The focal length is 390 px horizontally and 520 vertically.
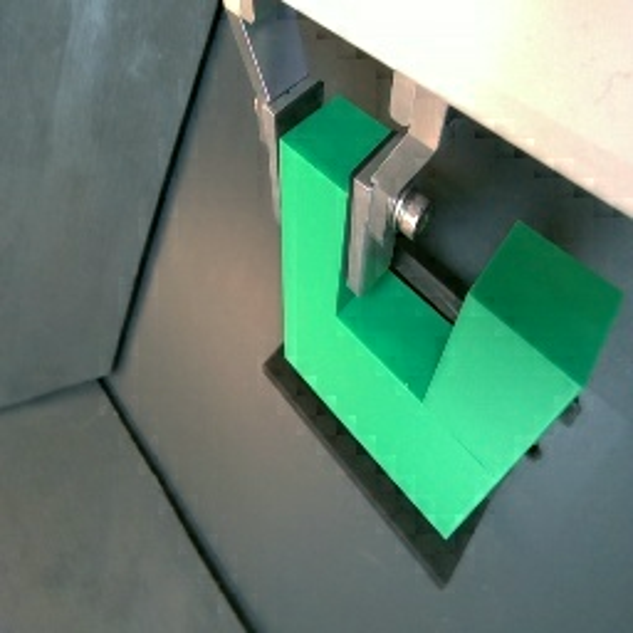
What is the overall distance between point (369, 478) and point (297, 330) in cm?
6.6

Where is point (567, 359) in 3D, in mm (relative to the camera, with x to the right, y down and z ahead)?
(60, 8, 89)

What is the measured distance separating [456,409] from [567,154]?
71mm

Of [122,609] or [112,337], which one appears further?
[112,337]

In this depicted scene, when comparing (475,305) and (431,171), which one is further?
(431,171)

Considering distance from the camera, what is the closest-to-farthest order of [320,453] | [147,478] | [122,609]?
[320,453]
[122,609]
[147,478]

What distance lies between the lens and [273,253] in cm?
25.3

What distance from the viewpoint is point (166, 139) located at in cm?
28.1

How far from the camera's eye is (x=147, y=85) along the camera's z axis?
268mm

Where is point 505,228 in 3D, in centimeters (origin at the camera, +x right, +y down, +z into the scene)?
(9.4, -3.1, 18.3)

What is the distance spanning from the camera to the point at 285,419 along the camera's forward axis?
0.837ft

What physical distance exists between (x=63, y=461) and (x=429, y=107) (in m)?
0.356

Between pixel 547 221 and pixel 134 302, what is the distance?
30.3cm

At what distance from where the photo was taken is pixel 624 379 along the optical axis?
16.3 centimetres

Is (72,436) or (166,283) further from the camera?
(72,436)

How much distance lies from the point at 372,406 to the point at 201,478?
191 mm

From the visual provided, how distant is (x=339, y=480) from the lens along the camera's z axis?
0.236 m

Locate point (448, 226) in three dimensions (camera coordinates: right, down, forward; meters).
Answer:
(0.071, -0.034, 0.196)

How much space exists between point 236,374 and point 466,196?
0.173m

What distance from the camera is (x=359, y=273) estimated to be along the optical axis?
0.427 ft

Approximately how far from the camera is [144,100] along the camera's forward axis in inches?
10.66

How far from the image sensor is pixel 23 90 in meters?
0.260

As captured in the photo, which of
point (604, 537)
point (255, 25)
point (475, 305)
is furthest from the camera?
point (604, 537)
